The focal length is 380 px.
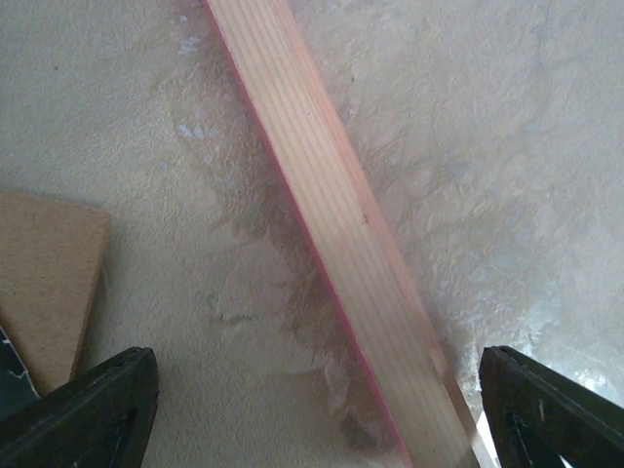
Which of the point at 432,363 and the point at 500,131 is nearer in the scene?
the point at 432,363

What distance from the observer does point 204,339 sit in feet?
0.328

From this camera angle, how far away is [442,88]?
0.110 meters

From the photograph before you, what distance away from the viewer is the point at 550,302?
107 mm

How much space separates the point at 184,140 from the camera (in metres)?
0.104

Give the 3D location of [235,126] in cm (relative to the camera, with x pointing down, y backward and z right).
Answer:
(-3.0, -10.5, -2.1)

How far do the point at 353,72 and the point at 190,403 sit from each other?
0.330 ft

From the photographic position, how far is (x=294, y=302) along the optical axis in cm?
10.3

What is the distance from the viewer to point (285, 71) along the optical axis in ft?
0.312

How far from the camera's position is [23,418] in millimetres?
61

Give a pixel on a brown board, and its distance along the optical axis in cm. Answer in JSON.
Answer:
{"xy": [44, 273], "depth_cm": 9.3}

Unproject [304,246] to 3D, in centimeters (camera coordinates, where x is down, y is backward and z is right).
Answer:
(0.3, -10.4, -0.2)

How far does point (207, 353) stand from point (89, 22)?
96mm

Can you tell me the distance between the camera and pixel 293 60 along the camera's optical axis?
9.6cm

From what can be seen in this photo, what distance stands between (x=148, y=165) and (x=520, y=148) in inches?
4.14

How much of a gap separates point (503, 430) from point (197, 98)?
11.2cm
